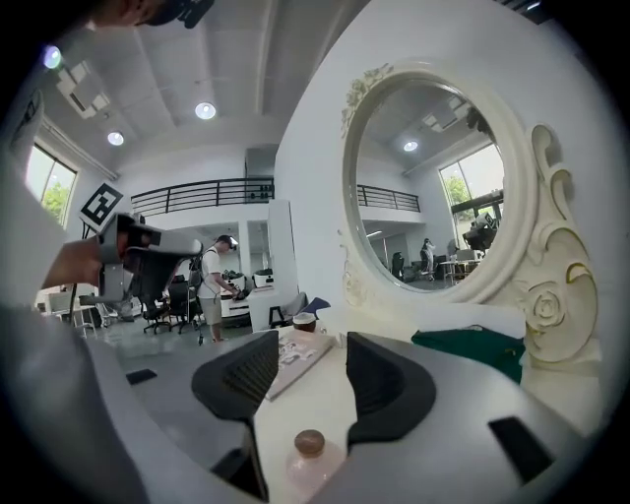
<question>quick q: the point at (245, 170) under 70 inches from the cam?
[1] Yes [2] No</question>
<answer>[2] No</answer>
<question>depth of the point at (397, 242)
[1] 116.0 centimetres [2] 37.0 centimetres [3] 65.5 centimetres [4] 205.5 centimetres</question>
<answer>[2] 37.0 centimetres</answer>
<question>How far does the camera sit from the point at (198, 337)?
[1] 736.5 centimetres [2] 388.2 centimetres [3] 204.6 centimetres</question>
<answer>[3] 204.6 centimetres</answer>
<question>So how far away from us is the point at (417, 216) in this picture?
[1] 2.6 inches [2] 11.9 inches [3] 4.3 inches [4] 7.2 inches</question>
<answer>[2] 11.9 inches</answer>
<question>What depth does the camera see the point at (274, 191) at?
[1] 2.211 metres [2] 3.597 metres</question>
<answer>[2] 3.597 metres</answer>
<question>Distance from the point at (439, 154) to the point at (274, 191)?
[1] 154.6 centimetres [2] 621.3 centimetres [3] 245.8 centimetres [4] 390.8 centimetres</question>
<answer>[4] 390.8 centimetres</answer>
